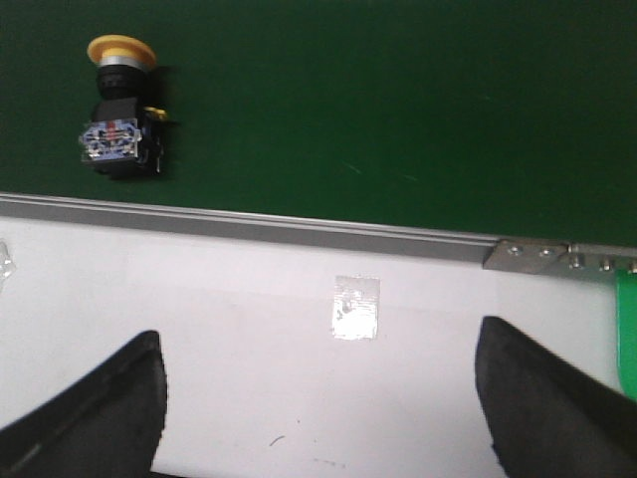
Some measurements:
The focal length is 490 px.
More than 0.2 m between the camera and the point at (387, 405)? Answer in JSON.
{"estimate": true}
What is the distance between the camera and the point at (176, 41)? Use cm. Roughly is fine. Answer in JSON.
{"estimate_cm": 32}
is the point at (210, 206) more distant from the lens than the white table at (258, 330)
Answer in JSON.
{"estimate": false}
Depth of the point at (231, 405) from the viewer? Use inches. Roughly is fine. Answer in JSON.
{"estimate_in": 13}
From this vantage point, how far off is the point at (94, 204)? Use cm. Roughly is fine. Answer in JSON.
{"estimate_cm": 31}
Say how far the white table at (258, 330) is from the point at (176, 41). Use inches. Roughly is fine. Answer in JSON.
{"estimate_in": 8}
